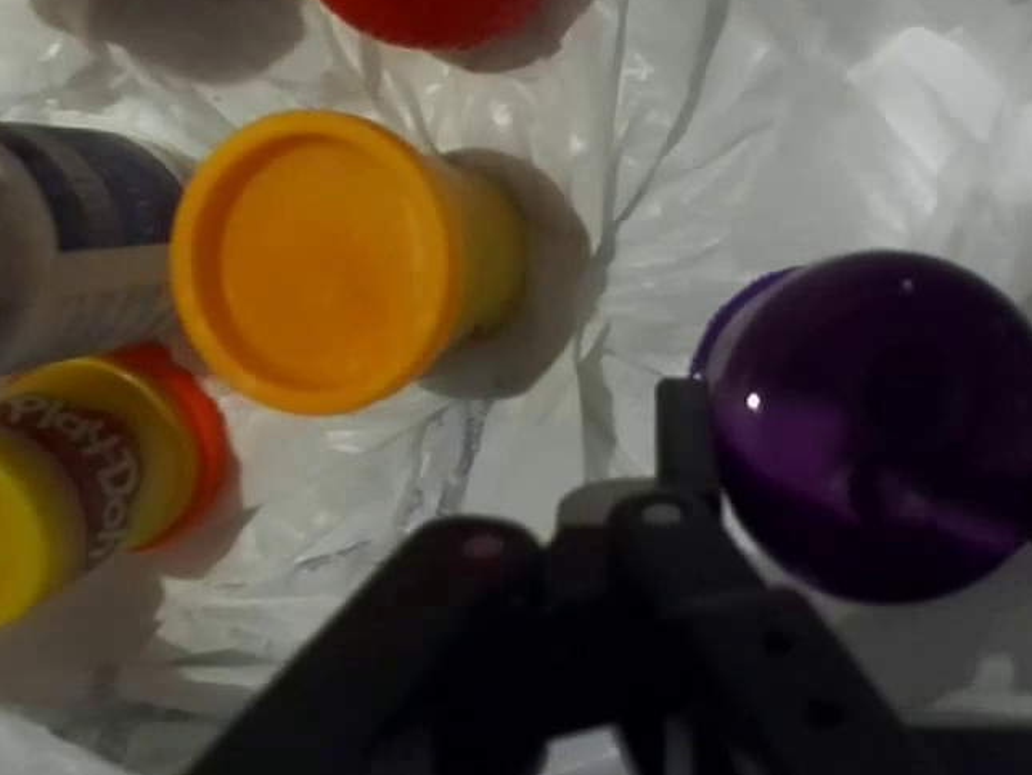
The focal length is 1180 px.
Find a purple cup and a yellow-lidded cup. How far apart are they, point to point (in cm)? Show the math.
Purple cup: at (872, 362), depth ~ 14.9 cm
Yellow-lidded cup: at (351, 241), depth ~ 19.3 cm
Difference across the image ~ 7.9 cm
Depth difference = 19.3 - 14.9 = 4.4 cm
Total distance = sqrt(difference across the image**2 + depth difference**2) = sqrt(7.9**2 + 4.4**2) = 9.0 cm
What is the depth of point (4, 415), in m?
0.226
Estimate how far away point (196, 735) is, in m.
0.249
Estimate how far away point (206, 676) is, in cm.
26.5
